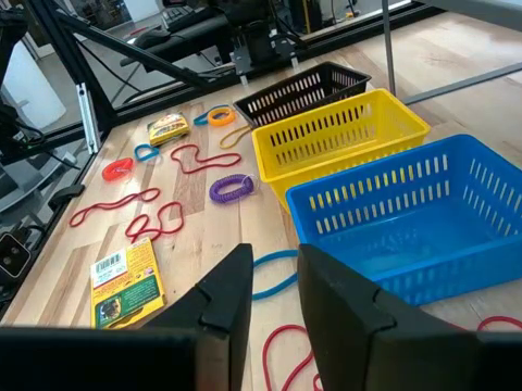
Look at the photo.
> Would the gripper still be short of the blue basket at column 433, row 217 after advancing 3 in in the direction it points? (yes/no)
Yes
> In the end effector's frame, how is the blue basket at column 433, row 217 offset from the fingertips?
It's 150 mm to the right, 64 mm down and 175 mm forward.
